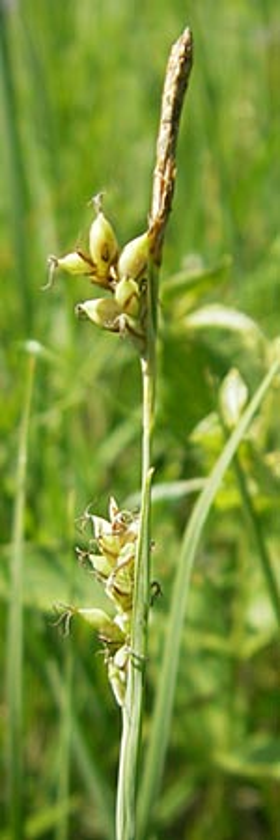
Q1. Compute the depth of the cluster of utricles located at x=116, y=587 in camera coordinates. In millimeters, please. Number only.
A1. 152

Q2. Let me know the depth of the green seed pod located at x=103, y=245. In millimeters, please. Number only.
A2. 153

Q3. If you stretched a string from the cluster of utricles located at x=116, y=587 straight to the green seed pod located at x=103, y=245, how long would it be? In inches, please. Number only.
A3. 0.9

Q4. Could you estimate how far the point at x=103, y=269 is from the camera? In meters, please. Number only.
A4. 0.153

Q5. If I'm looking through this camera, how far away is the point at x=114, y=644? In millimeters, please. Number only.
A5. 156

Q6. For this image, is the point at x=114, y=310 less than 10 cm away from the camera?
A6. nope

